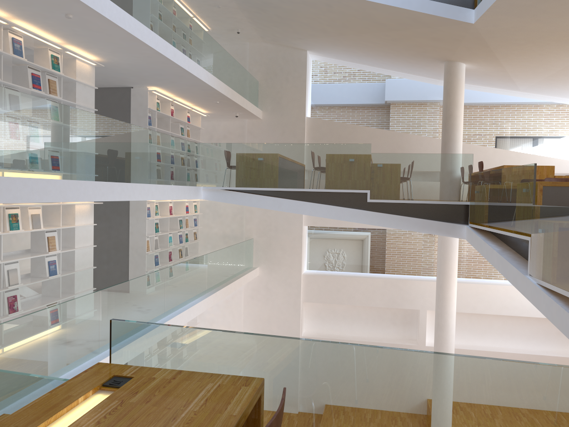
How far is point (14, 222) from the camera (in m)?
5.863
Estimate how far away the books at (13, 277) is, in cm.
589.6
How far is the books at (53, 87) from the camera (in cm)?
650.1
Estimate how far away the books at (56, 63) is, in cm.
653.8
